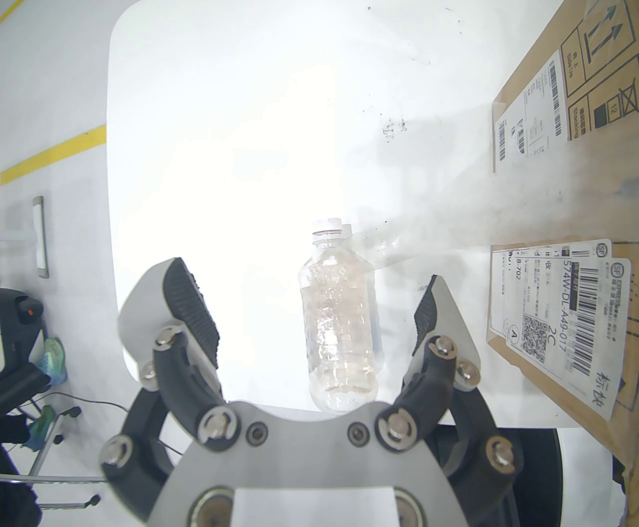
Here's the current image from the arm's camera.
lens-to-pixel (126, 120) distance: 12.8 in
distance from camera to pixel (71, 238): 47.6 in
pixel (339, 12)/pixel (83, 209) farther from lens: Pixel (83, 209)
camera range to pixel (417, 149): 9.3 in
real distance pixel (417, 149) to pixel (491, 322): 7.2 in
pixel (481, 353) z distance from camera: 9.1 in
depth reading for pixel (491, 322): 8.7 in
